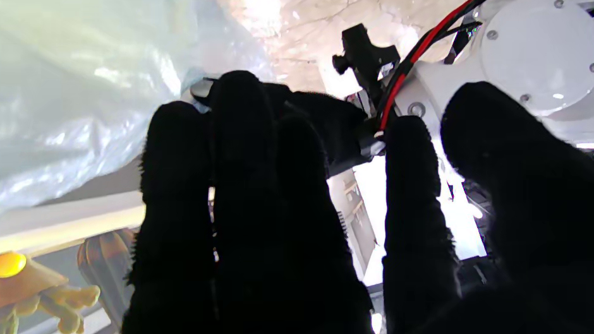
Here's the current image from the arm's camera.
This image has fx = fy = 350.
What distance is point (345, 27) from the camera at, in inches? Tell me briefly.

Point (345, 27) lies at roughly 16.9in from the camera.

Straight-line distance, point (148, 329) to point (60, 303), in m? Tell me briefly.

A string stretched from point (148, 329) to point (60, 303) would measure 0.542m.

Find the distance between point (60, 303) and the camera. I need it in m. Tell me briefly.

From the lens, point (60, 303) is about 0.507m away.

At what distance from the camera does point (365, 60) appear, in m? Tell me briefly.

The z-distance from the camera to point (365, 60) is 0.257m.

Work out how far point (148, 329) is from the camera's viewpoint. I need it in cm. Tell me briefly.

Point (148, 329) appears at a camera distance of 7.5cm.

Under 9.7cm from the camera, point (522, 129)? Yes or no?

yes

